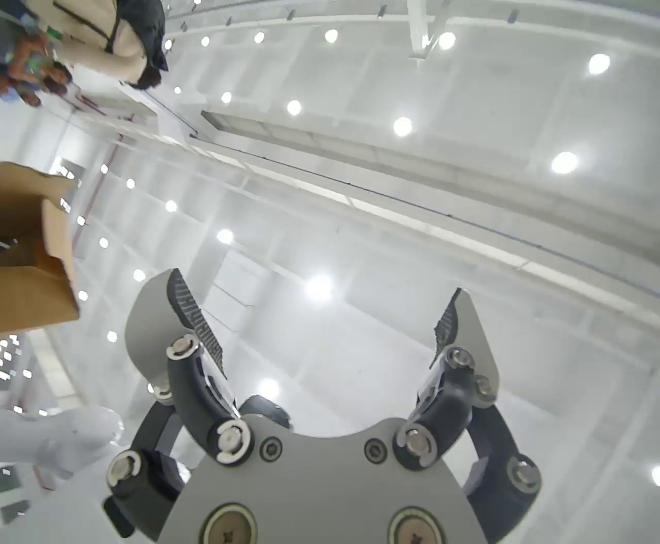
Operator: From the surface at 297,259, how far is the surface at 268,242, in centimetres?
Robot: It's about 84.8 cm.
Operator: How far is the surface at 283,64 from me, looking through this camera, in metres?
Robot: The surface at 283,64 sits about 4.387 m away.
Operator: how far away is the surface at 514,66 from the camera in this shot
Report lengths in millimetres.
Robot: The camera is 2756 mm from the surface at 514,66.
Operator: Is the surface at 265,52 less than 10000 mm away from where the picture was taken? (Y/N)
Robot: Y
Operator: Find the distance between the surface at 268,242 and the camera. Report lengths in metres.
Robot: Around 5.746 m.
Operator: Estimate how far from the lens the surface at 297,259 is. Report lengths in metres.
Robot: Somewhere near 5.512 m.
